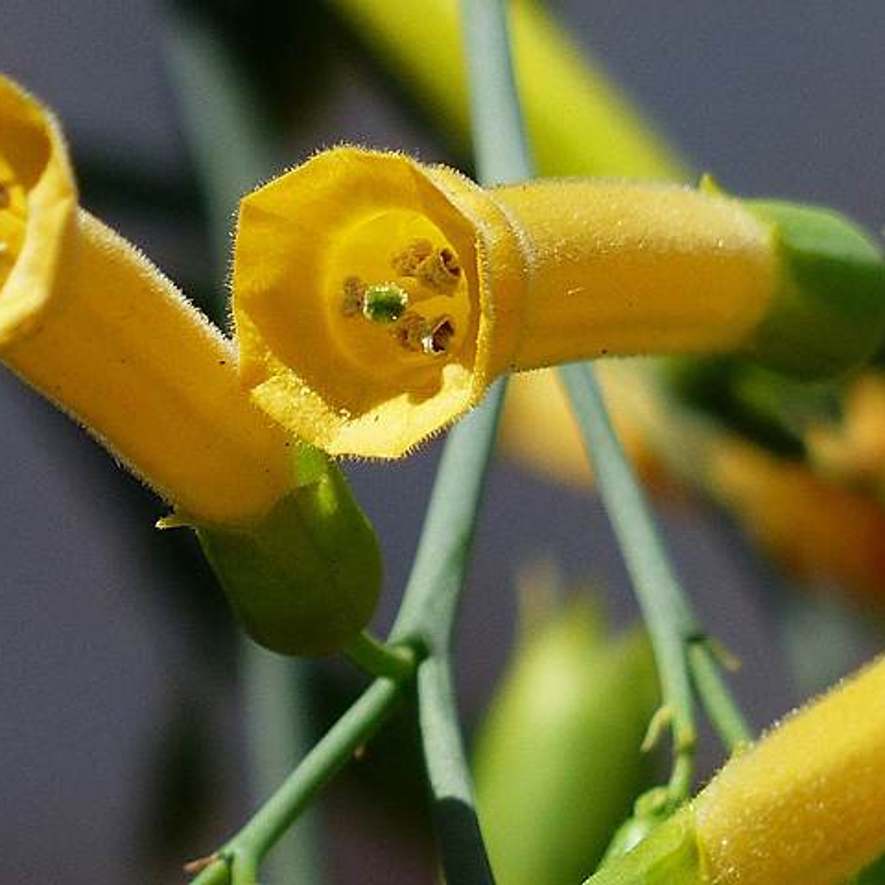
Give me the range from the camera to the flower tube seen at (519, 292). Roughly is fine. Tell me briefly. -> 10 centimeters from the camera.
